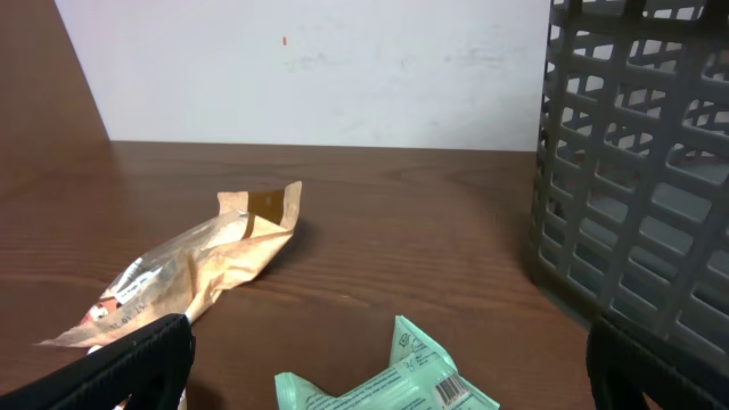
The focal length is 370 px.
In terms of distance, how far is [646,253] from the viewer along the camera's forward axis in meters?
0.243

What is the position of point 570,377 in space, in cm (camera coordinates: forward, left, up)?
(25.9, -14.3, -12.2)

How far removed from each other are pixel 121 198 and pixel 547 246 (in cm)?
51.1

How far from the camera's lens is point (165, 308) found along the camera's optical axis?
0.285 meters

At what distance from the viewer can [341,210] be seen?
45.3cm

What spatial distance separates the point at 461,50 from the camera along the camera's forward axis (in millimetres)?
532

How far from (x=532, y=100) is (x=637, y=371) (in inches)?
21.96

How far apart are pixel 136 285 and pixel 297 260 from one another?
0.142 m

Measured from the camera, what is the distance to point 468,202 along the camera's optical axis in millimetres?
464

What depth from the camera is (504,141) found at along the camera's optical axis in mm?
593

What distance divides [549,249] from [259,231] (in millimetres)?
251

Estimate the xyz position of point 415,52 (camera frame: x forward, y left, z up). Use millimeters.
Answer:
(541, -70, 223)

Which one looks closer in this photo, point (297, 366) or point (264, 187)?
point (297, 366)

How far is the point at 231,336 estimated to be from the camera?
11.57 inches

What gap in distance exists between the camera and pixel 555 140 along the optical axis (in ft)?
0.854

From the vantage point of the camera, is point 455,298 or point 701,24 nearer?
point 701,24

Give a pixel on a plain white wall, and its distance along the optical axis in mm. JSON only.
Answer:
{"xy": [343, 68], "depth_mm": 564}

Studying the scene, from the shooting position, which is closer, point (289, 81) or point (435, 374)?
point (435, 374)
